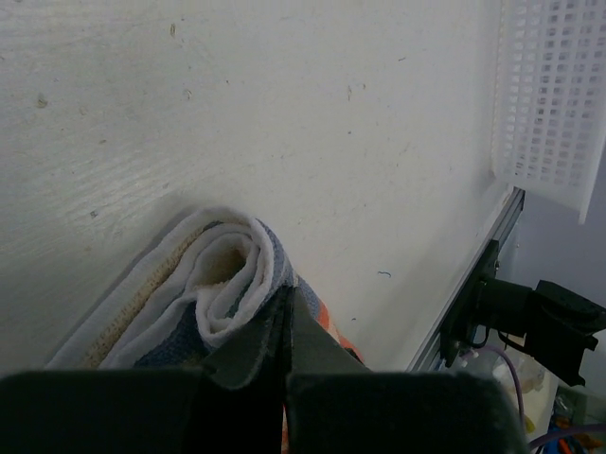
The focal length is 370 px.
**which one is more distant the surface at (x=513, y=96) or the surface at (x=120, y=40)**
The surface at (x=513, y=96).

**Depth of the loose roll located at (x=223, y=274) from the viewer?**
~13.8 cm.

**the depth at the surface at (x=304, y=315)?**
~10.8 cm.

